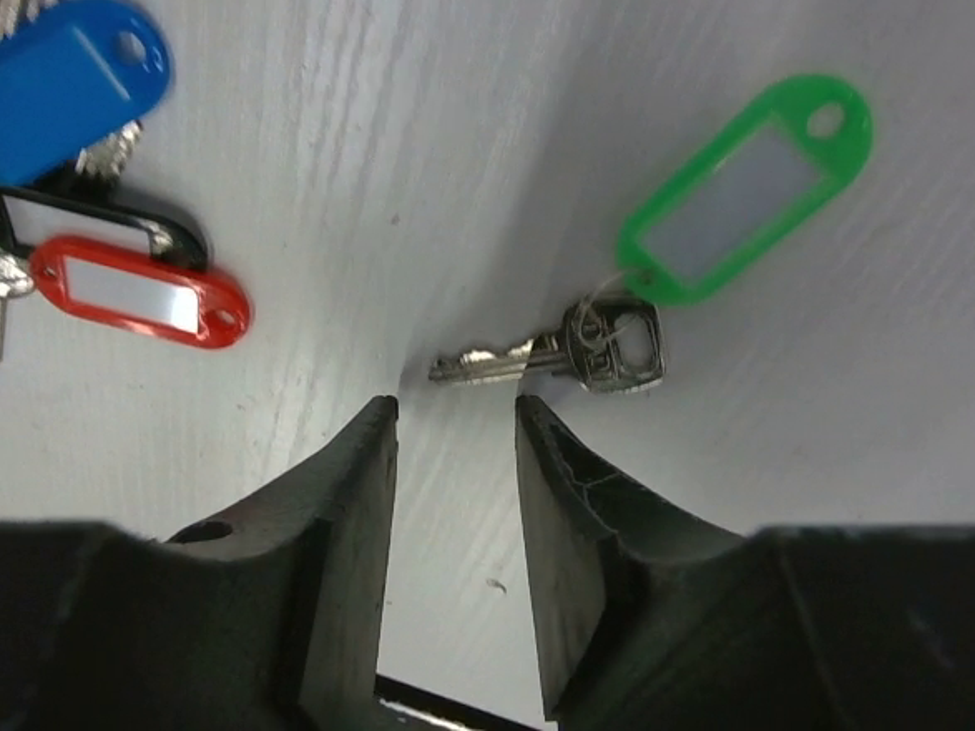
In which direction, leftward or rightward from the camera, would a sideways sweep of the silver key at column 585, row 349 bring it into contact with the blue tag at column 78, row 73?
leftward
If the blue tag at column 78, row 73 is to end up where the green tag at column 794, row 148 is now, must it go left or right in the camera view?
right
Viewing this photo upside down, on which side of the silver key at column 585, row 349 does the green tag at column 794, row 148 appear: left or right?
left
